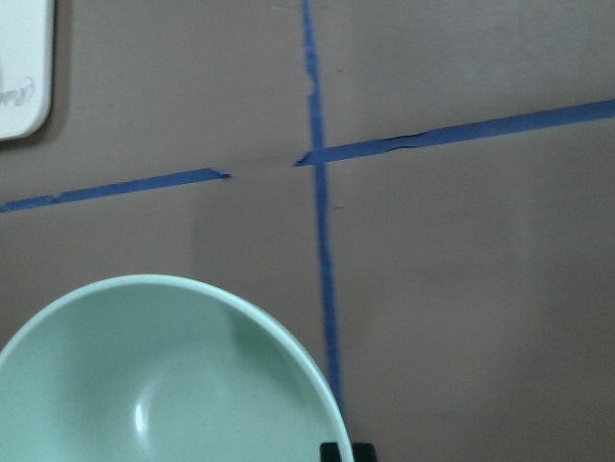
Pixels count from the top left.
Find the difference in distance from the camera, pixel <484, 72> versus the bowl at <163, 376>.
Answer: With the bowl at <163, 376> set to zero depth, pixel <484, 72> sits at 3 inches.
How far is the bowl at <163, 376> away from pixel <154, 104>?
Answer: From the bowl at <163, 376> to pixel <154, 104> it is 10 inches.
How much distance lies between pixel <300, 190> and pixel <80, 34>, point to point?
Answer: Taking depth into account, pixel <300, 190> and pixel <80, 34> are 11 inches apart.
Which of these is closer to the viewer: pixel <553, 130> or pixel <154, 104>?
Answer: Looking at pixel <553, 130> and pixel <154, 104>, the camera sits closer to pixel <553, 130>.
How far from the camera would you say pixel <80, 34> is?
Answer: From the viewpoint of this photo, pixel <80, 34> is 16 inches away.
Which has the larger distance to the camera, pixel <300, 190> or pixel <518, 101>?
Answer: Looking at pixel <300, 190> and pixel <518, 101>, the one further back is pixel <300, 190>.
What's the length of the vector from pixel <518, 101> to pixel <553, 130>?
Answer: From pixel <518, 101> to pixel <553, 130> it is 1 inch.
